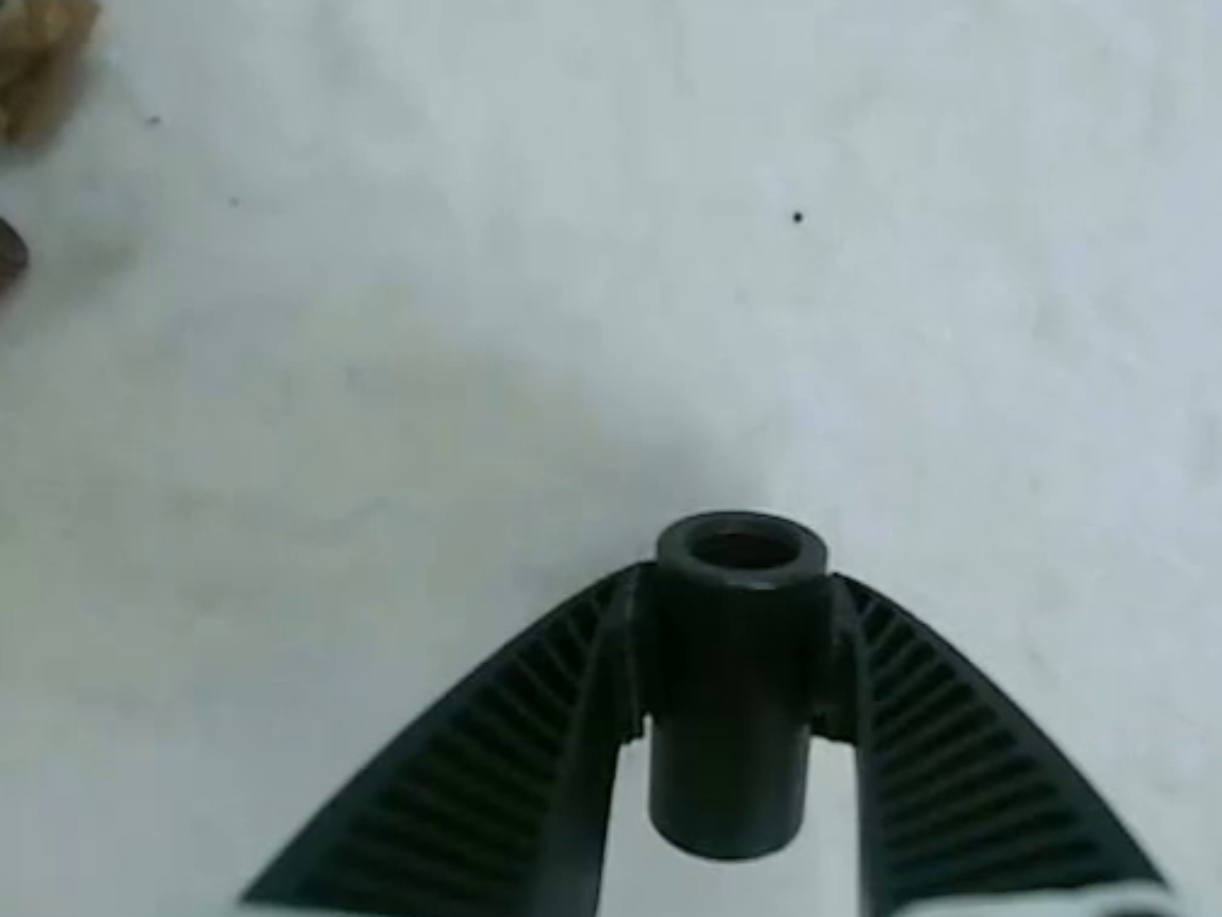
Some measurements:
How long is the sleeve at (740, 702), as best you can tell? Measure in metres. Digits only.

0.040

